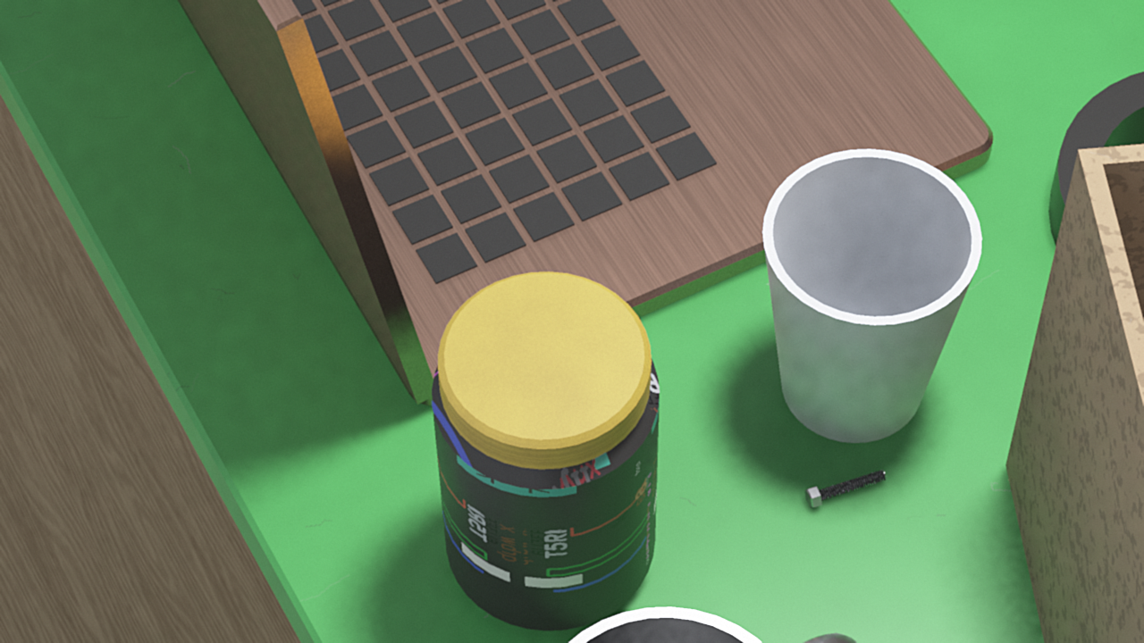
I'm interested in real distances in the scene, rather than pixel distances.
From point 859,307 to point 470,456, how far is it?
187 mm

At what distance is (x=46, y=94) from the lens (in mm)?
1004

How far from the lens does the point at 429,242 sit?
949mm

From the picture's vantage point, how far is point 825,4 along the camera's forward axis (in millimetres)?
1009

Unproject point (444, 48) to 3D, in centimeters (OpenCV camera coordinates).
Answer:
(-4.7, -10.0, 99.9)

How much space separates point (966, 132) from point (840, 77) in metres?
0.05

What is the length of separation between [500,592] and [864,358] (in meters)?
0.14

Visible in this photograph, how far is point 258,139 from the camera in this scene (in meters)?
0.99

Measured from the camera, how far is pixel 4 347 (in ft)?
6.75

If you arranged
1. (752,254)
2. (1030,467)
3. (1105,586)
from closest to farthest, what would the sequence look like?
(1105,586) → (1030,467) → (752,254)

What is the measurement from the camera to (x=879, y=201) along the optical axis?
89.0cm

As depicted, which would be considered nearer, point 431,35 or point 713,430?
point 713,430

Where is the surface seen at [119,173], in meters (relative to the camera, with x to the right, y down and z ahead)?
(-0.163, -0.053, 0.983)

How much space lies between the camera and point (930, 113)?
979mm

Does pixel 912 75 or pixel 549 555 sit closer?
pixel 549 555

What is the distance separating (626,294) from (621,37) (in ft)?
0.38

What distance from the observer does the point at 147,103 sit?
3.285ft

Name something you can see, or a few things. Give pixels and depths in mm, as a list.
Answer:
- bolt (842, 488): 899 mm
- jar (547, 449): 784 mm
